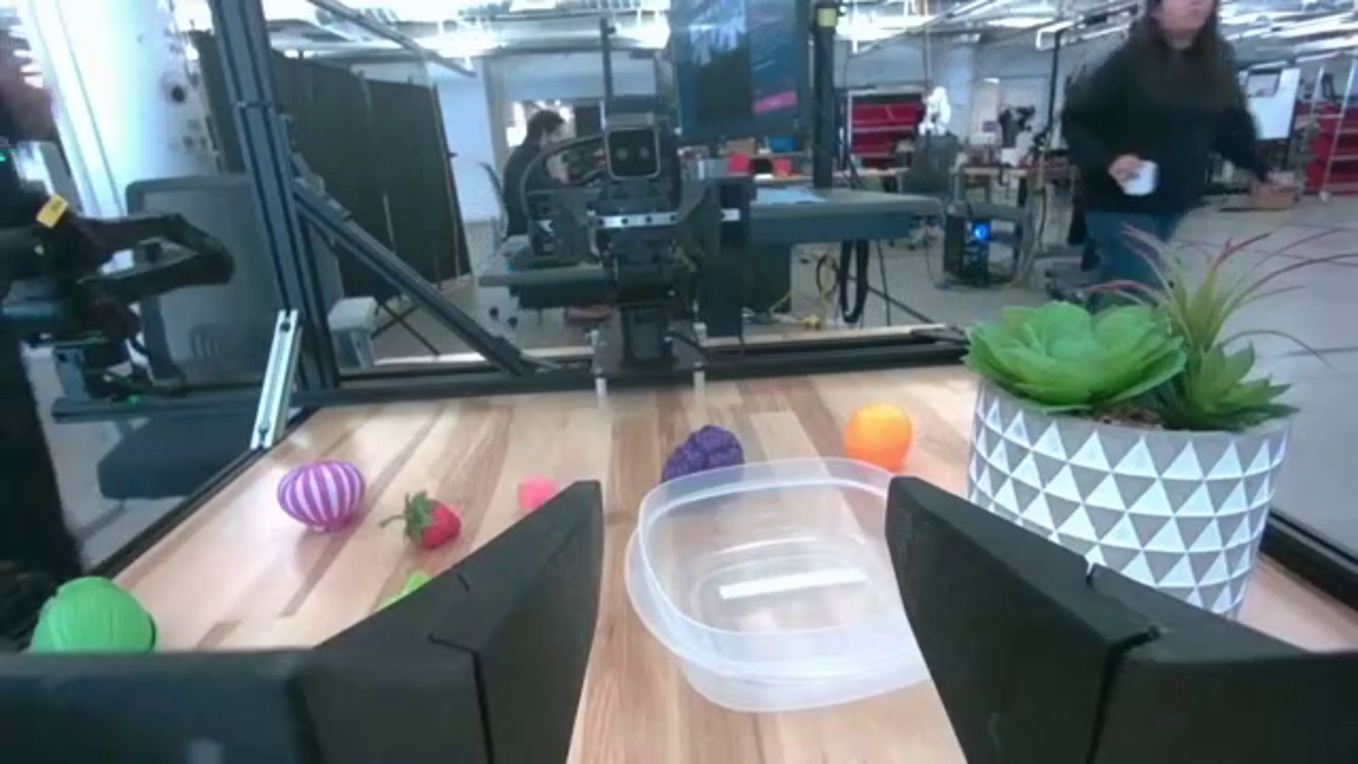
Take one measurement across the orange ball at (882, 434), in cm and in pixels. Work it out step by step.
Real size ~ 5.0 cm
Endpoints: (849, 424), (911, 444)
Size in pixels = sqrt((911 - 849)**2 + (444 - 424)**2) = 65 px
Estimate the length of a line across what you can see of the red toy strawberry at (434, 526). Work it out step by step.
Real size ~ 3.8 cm
Endpoints: (405, 509), (455, 538)
Size in pixels = sqrt((455 - 405)**2 + (538 - 509)**2) = 58 px
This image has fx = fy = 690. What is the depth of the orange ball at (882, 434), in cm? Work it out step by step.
Distance = focal length * real size / size in pixels = 690 * 5.0 / 65 = 53.1 cm
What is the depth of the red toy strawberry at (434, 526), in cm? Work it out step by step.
Distance = focal length * real size / size in pixels = 690 * 3.8 / 58 = 45.2 cm
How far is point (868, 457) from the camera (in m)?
0.536
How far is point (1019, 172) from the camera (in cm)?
480.7
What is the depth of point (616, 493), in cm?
53.1
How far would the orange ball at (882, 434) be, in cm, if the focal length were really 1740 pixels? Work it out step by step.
Distance = focal length * real size / size in pixels = 1740 * 5.0 / 65 = 133.8 cm
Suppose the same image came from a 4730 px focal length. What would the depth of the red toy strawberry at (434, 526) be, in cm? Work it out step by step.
Distance = focal length * real size / size in pixels = 4730 * 3.8 / 58 = 309.9 cm
